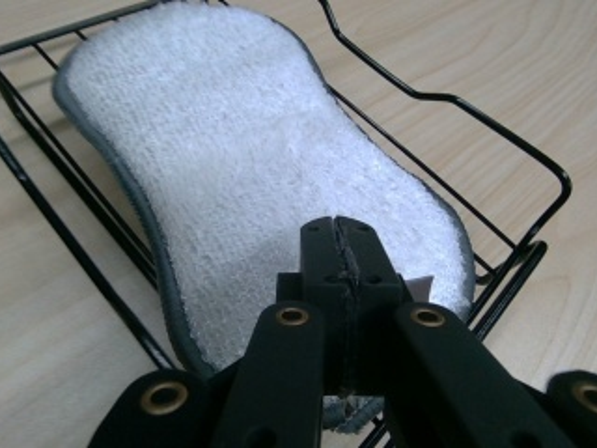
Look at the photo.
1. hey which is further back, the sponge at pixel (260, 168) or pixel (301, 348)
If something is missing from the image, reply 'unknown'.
the sponge at pixel (260, 168)
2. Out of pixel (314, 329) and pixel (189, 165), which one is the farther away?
pixel (189, 165)
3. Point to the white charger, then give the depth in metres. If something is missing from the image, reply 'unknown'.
unknown
